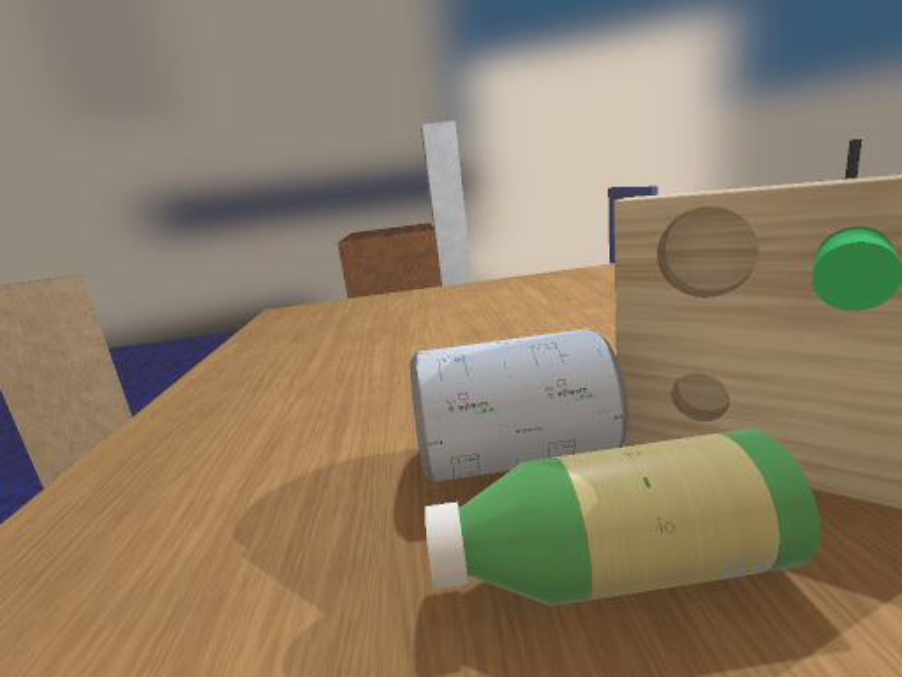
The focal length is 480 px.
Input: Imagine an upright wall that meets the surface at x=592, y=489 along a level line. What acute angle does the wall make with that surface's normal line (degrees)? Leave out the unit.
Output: 26
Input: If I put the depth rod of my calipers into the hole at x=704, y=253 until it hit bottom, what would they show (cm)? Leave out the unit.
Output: 1.6
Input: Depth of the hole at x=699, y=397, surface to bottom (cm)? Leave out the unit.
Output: 1.4
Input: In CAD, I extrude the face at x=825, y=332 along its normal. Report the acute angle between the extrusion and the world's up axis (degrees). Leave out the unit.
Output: 90
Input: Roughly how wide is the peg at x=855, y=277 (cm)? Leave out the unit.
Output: 2.5
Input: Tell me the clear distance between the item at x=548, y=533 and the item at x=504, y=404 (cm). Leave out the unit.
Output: 3.1
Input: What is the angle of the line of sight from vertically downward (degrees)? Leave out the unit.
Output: 73
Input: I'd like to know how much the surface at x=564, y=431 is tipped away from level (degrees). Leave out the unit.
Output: 87
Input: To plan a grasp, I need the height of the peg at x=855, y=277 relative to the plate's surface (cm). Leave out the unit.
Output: 3.8
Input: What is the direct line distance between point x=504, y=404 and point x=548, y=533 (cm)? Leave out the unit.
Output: 8.4
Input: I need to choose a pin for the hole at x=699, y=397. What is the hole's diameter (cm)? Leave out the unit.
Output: 2.8
